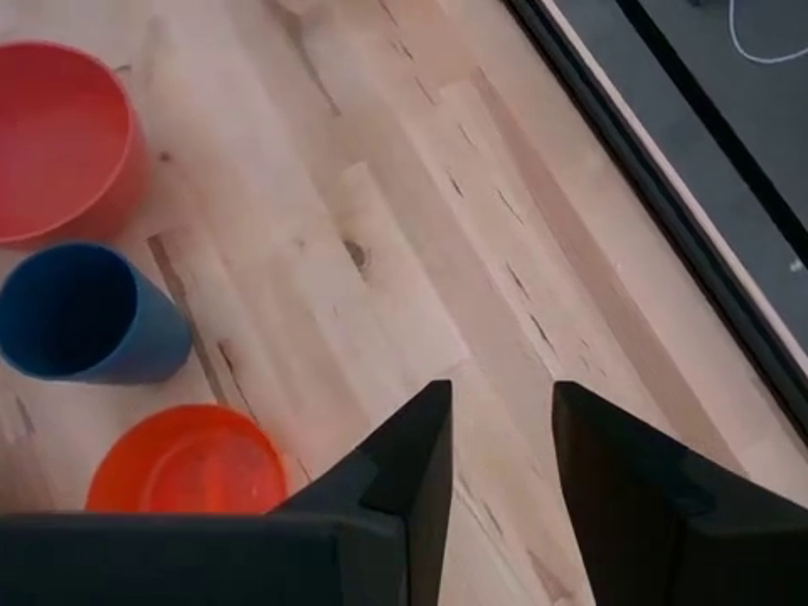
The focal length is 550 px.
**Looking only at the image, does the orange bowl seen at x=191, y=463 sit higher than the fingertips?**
no

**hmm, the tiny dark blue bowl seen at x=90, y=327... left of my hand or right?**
left

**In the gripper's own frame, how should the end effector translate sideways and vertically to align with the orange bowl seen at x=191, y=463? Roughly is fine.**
left by 19 centimeters, down by 17 centimeters

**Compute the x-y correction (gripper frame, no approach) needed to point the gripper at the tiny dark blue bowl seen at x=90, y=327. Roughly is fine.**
left by 24 centimeters, down by 8 centimeters

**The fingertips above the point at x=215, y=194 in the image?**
no

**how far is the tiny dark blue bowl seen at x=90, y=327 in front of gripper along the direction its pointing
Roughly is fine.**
approx. 23 centimeters

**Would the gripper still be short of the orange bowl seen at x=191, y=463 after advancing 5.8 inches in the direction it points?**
yes

